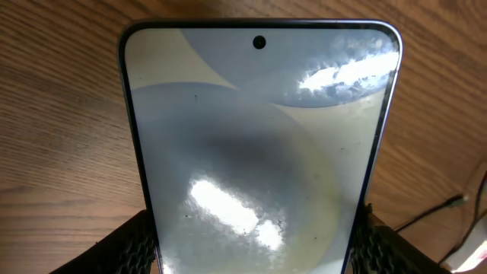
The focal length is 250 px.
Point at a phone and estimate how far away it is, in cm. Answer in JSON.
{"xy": [259, 93], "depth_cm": 6.8}
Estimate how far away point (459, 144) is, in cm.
29.9
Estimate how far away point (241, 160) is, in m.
0.076
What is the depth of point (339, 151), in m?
0.075
